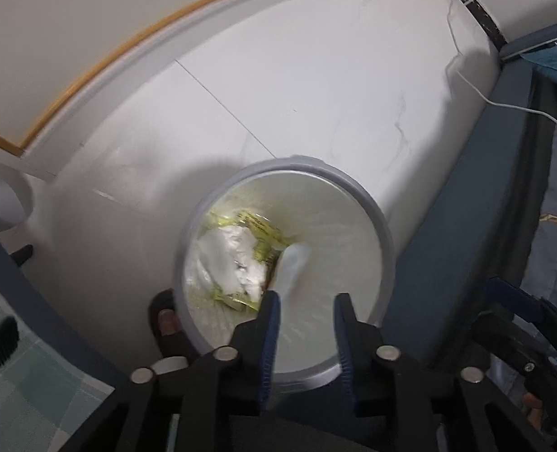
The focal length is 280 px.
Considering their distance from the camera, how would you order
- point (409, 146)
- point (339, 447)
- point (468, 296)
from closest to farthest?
point (339, 447)
point (468, 296)
point (409, 146)

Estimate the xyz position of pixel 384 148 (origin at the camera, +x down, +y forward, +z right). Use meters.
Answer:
(-0.164, 0.538, 0.218)

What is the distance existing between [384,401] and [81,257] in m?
0.455

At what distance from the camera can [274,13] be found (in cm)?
46.9

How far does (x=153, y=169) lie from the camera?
403 mm

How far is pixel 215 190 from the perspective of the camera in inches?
8.30

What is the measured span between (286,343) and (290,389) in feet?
0.249

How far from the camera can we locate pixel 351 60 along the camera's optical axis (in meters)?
0.523

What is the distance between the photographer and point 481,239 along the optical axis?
0.345 meters

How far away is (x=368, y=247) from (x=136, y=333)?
1.220 feet

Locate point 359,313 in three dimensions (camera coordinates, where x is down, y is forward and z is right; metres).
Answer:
(0.090, 0.267, 0.082)

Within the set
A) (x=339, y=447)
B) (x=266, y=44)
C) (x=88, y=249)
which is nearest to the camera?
(x=339, y=447)

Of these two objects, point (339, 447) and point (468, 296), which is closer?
point (339, 447)

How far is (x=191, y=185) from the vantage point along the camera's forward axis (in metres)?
0.422

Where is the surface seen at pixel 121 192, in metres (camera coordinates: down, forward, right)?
(-0.053, 0.386, -0.248)

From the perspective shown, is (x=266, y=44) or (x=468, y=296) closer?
(x=468, y=296)

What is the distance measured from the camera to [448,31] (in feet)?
2.186

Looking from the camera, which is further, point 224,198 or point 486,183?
point 486,183

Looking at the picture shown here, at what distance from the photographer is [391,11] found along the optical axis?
578mm

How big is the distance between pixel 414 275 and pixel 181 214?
39.4 cm

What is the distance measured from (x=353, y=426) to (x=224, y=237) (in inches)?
12.43

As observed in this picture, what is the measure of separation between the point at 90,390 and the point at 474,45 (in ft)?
4.547

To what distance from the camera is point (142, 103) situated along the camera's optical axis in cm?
39.6
